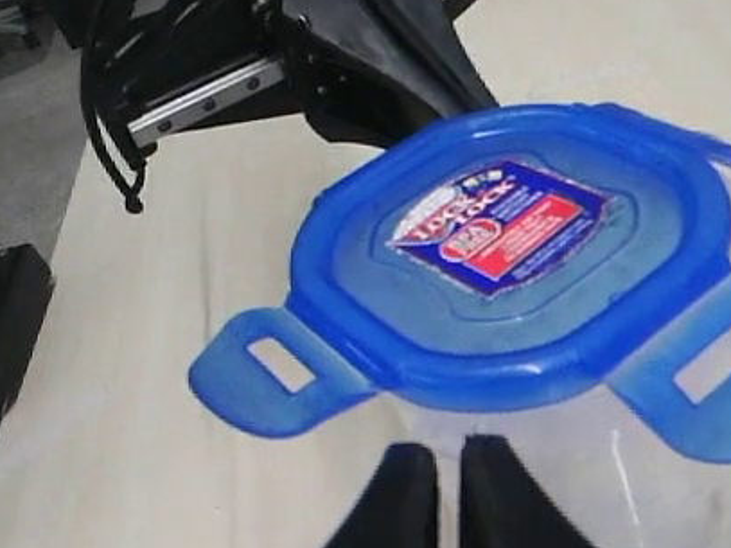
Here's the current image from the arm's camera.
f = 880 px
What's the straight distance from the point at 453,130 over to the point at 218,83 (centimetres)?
Around 8.8 centimetres, point to point.
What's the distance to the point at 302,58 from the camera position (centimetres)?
The point at 302,58 sits about 25.4 centimetres away.
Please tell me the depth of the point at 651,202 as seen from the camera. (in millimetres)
Roughly 167 millimetres from the viewpoint.
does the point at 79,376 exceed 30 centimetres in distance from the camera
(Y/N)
Y
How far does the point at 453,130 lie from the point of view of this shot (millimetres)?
Close to 204 millimetres.
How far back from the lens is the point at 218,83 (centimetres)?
Approximately 26.2 centimetres.
